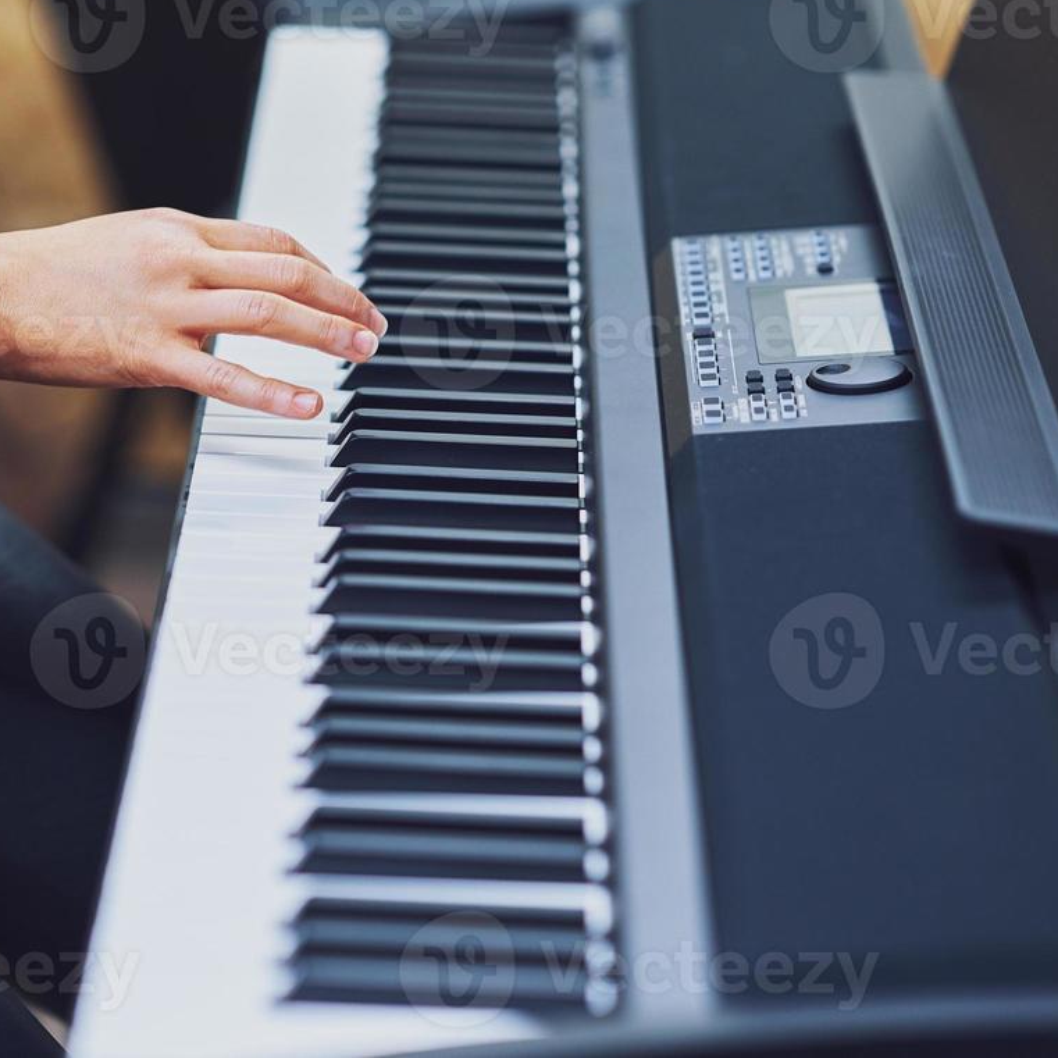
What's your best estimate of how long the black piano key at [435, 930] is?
95 mm.
